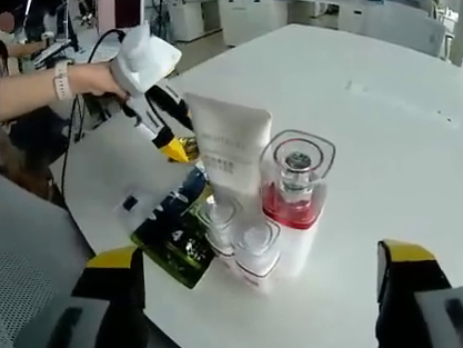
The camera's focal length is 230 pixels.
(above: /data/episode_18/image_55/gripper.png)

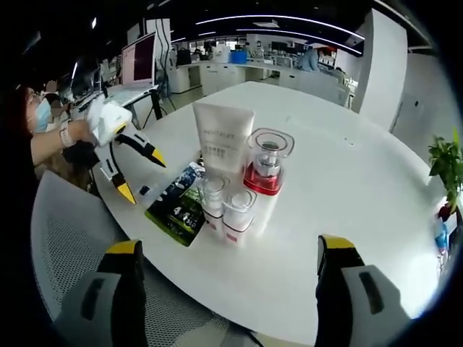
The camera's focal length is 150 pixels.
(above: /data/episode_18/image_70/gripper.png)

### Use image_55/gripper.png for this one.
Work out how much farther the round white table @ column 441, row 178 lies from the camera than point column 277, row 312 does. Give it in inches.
2.3 inches

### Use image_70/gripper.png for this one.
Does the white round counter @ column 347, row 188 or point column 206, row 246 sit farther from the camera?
the white round counter @ column 347, row 188

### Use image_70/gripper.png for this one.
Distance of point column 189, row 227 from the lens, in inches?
9.1 inches

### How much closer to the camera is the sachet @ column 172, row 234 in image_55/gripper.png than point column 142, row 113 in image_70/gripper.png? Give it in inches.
53.7 inches

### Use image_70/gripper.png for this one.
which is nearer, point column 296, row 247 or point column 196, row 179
point column 296, row 247

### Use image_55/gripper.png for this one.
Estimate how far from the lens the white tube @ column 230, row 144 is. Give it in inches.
5.6 inches

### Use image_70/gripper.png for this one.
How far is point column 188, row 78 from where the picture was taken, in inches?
121.2 inches

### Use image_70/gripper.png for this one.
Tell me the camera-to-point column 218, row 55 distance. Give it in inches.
87.9 inches

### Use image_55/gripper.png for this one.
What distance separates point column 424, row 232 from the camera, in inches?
8.6 inches

